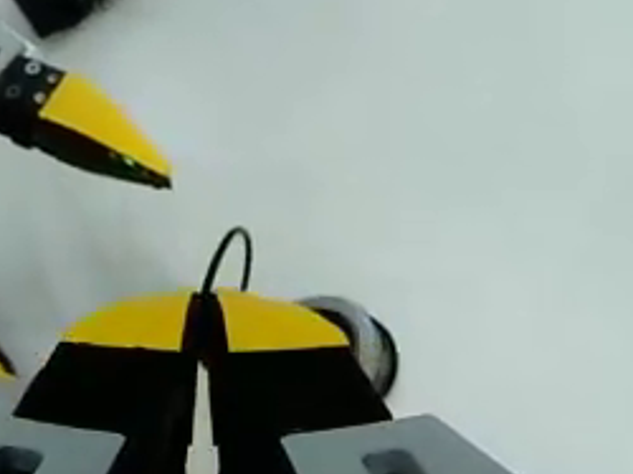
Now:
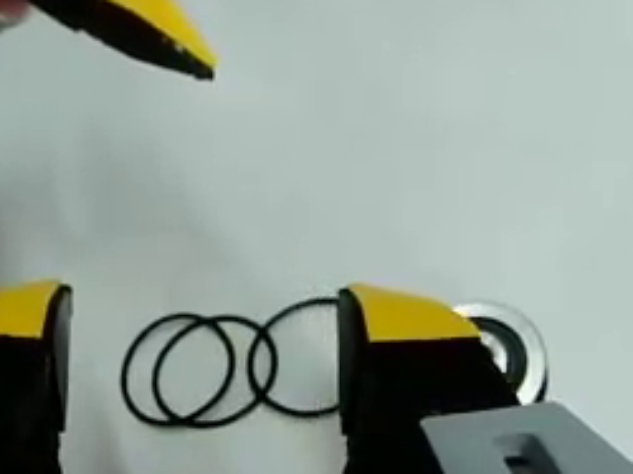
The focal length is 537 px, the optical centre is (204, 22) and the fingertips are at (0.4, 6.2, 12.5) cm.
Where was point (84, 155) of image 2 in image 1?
[67, 240]
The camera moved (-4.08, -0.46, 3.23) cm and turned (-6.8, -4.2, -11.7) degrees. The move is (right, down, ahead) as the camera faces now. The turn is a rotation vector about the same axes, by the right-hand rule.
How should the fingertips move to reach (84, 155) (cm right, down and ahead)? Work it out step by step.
Same point in image 1: (67, 240)
Lens distortion: too large to triangulate
Depth: about 28.7 cm
Right of the camera: about -6.6 cm
Down from the camera: about 7.4 cm
From the fingertips = (right, down, depth) - fingertips = (-6.6, 7.4, 28.7) - (0.4, 6.2, 12.5) = (-7.0, 1.2, 16.2) cm
Is that point where the fingertips would close? no
